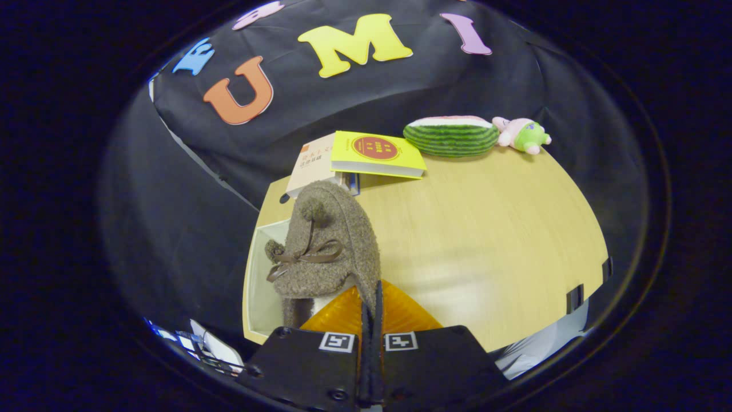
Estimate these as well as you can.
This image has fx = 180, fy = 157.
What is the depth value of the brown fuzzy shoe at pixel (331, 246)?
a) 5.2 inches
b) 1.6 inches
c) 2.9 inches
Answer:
a
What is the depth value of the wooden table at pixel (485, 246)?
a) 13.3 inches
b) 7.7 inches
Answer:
a
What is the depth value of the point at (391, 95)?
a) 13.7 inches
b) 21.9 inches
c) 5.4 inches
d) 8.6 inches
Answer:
b
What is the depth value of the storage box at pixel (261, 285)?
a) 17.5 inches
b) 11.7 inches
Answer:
b
